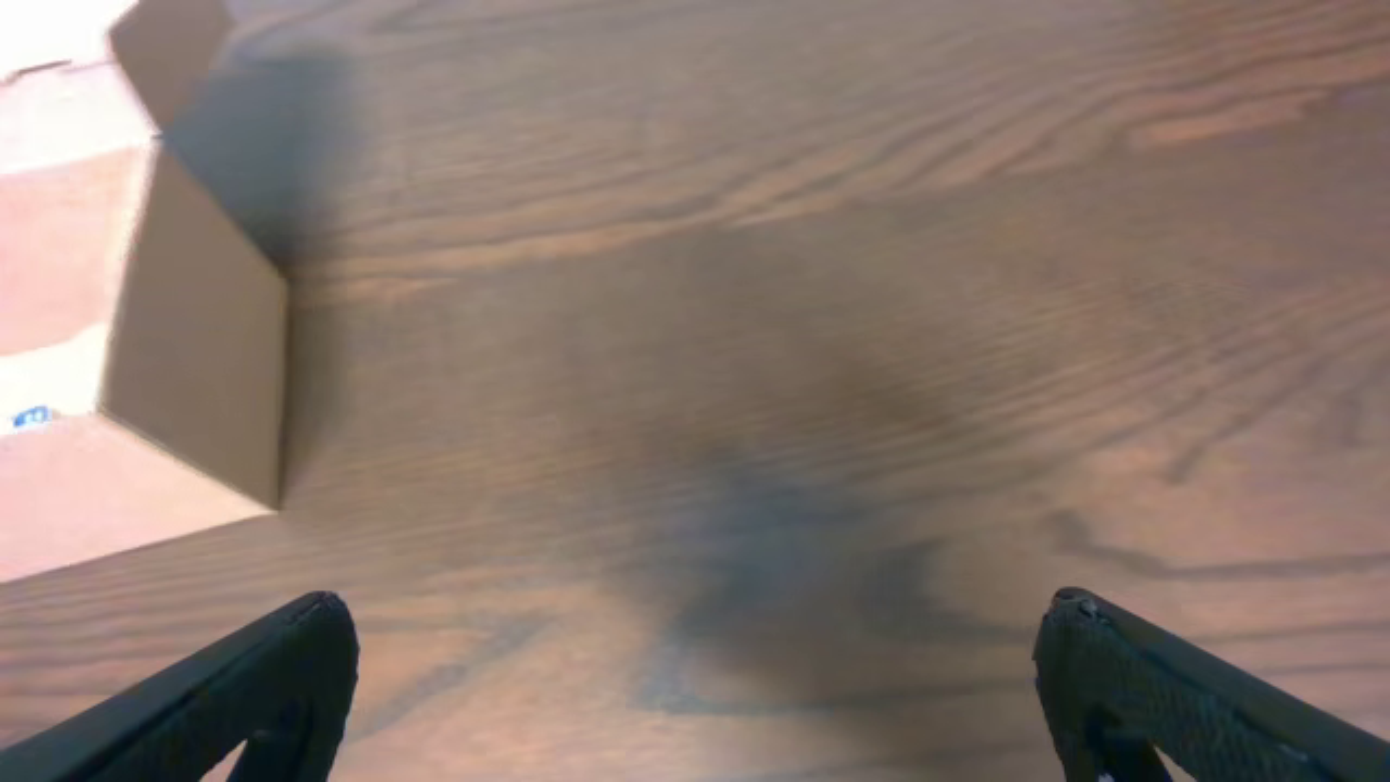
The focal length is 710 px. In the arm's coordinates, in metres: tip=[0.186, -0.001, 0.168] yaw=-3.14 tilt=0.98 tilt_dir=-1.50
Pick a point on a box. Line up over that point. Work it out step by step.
Box: pixel (142, 292)
Going straight down, the gripper lands at: (734, 750)
Gap right in the picture ≈ -0.210 m
Gap up in the picture ≈ 0.140 m
Picture right, in the arm's axes = (cos(yaw), sin(yaw)) = (cos(-3.14), sin(-3.14)) = (-1.000, -0.002)
Picture up, in the arm's axes = (-sin(yaw), cos(yaw)) = (0.002, -1.000)
Move = gap right * picture right + gap up * picture up = -0.210 * (-1.000, -0.002) + 0.140 * (0.002, -1.000) = (0.210, -0.140) m
Target = tip + move = (0.186, -0.001) + (0.210, -0.140) = (0.396, -0.141) m
Length of the move = sqrt(0.210^2 + (-0.140)^2) = 0.252 m
Already lined up (within 0.02 m)? 0.252 >= 0.02, so no
